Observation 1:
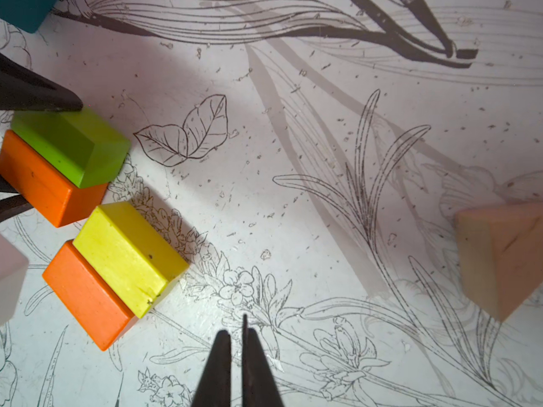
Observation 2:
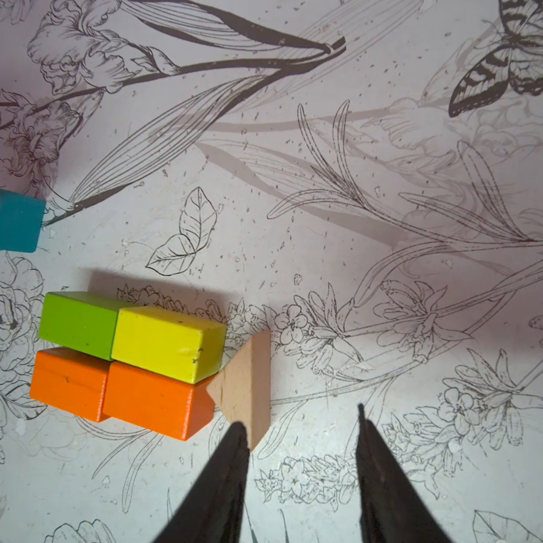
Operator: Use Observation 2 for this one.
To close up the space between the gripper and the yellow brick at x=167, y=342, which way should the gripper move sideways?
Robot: Left
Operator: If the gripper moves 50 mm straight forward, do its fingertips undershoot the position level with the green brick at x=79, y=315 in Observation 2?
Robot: Yes
